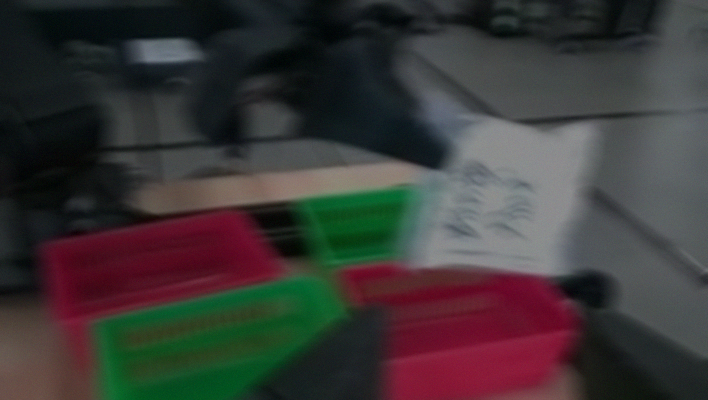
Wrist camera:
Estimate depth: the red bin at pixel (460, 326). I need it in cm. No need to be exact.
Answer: 54
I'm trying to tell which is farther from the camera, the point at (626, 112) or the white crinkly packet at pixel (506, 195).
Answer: point at (626, 112)
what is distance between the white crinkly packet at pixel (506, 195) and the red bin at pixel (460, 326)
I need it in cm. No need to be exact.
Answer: 23
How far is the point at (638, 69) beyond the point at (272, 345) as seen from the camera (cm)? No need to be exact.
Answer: 414
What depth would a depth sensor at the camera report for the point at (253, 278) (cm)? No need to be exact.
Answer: 55
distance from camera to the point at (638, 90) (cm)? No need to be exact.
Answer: 423
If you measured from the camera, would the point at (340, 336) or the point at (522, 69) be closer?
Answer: point at (340, 336)
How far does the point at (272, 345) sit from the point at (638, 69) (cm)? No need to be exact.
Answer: 476
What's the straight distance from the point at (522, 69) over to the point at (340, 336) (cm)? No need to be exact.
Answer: 464
